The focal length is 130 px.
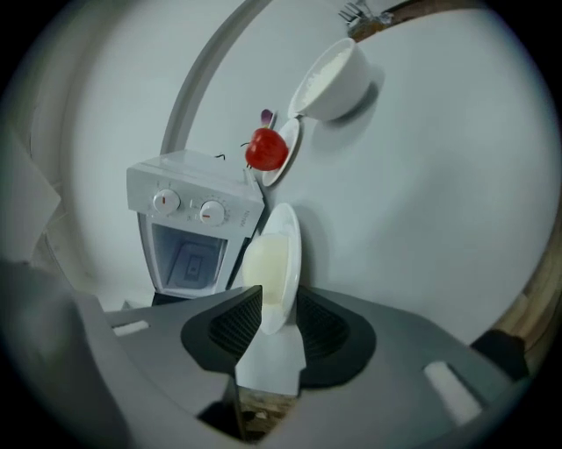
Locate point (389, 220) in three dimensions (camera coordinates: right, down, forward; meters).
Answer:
(0.067, -0.001, 0.067)

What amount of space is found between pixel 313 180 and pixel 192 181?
0.176 m

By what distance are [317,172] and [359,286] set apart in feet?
0.401

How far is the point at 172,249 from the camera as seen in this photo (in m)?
0.441

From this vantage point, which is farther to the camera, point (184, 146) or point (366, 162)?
point (184, 146)

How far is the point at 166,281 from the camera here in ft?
1.117

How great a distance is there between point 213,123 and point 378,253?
1.395 m

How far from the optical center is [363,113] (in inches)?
3.63

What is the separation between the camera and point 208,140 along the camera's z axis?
995 mm

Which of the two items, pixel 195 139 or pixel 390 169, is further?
pixel 195 139

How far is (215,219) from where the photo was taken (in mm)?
199

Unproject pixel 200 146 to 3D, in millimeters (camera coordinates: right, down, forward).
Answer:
(-713, -684, 1001)

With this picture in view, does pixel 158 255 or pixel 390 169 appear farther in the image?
pixel 158 255

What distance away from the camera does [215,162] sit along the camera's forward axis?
317mm

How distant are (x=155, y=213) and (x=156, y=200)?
7.2cm

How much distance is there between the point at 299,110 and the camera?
0.345 feet

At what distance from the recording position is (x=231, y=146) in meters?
1.075

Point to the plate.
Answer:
(294, 250)
